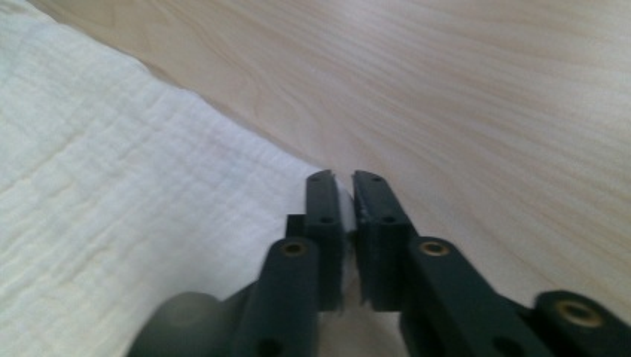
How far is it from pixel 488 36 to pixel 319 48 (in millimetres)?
87

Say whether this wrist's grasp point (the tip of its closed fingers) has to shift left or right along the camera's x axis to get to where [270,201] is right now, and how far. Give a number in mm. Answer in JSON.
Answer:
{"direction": "left", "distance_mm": 25}

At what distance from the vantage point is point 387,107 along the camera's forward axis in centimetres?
14.8

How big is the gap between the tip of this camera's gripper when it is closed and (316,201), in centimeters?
2.9

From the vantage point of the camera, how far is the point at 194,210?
116 millimetres

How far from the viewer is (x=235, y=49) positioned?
0.585 ft

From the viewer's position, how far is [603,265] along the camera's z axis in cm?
10.6

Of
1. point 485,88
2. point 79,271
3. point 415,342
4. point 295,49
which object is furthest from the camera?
point 295,49

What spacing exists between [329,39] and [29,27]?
0.572 ft

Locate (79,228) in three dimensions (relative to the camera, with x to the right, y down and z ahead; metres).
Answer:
(-0.083, 0.018, 0.113)

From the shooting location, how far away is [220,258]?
0.335ft

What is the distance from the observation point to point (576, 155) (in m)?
0.13

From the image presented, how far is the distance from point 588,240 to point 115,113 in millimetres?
196

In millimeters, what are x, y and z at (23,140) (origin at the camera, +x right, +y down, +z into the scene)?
(-132, -17, 145)

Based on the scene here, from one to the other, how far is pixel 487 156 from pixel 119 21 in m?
0.23

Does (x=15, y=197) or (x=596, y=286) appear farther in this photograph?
(x=15, y=197)

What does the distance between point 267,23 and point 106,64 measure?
0.09 metres

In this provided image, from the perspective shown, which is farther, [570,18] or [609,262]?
[570,18]

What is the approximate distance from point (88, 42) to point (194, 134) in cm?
9.9

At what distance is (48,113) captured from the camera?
6.02 inches

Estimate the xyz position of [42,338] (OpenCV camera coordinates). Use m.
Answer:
(-0.090, 0.053, 0.106)

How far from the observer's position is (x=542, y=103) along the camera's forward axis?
0.14 meters

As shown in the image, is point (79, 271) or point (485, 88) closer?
point (79, 271)

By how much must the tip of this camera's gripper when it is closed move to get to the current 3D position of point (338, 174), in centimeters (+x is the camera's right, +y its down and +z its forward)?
(0.1, -0.8, 2.1)

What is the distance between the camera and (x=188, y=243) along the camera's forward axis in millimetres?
107

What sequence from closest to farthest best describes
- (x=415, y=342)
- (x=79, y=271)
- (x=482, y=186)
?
(x=415, y=342) → (x=79, y=271) → (x=482, y=186)

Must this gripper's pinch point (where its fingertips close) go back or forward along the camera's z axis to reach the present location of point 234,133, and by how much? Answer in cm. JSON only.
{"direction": "forward", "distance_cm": 2.8}
